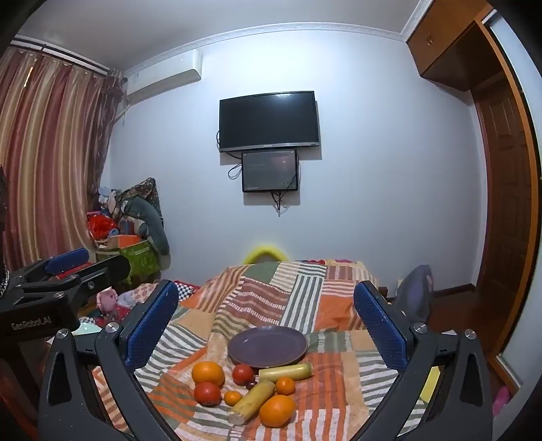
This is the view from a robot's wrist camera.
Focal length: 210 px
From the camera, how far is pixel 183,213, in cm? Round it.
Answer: Roughly 164 cm
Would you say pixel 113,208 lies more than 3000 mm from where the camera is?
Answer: No
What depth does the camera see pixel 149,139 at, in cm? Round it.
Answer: Roughly 161 cm
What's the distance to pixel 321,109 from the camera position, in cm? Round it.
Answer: Roughly 135 cm
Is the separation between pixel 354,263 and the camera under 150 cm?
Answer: Yes
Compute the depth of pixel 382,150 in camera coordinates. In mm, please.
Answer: Roughly 1317 mm
